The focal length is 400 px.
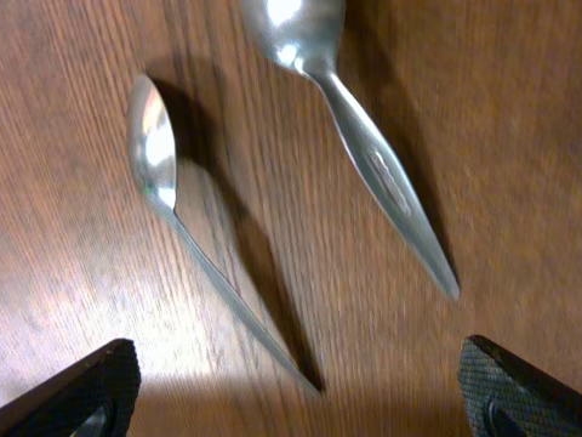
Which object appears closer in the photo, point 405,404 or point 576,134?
point 576,134

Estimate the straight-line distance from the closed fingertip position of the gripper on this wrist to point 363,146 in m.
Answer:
0.063

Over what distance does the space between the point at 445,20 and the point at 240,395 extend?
161 millimetres

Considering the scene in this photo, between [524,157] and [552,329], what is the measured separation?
68 millimetres

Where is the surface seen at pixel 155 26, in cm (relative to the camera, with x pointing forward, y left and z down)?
(11.6, 3.9, -5.6)

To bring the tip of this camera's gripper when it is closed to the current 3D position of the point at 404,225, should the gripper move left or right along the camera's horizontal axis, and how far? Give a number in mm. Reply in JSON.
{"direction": "right", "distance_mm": 36}

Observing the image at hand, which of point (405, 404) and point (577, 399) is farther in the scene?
point (405, 404)

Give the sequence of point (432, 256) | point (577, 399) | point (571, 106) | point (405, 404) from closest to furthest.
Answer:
point (577, 399)
point (571, 106)
point (432, 256)
point (405, 404)

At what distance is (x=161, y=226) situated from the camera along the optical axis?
0.143 m

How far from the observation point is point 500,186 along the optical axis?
0.121 meters

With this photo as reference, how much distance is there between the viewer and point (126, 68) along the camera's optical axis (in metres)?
0.122

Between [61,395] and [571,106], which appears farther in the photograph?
[571,106]

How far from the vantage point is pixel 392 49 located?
11.0 centimetres

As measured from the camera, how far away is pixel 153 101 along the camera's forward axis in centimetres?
12.2

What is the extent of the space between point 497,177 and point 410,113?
0.035 meters

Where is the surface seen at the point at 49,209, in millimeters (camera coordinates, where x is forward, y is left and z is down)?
(146, 89, -3)

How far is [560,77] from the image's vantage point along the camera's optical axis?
4.20 inches

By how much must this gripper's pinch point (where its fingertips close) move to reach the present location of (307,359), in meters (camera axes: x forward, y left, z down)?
(0.064, -0.005, 0.023)

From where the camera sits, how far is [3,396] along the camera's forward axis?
194mm

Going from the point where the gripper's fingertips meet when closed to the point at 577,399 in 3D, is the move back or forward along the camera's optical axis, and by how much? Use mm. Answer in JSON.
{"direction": "back", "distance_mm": 33}

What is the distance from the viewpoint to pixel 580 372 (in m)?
0.145

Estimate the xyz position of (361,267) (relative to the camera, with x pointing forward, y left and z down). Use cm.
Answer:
(13.9, -2.5, 1.7)

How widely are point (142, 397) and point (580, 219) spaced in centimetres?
19.0

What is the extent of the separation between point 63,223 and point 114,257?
2.2 cm

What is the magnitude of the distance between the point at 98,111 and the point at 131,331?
90 mm

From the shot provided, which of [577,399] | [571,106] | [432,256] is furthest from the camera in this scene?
[432,256]

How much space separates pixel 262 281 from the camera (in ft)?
0.481
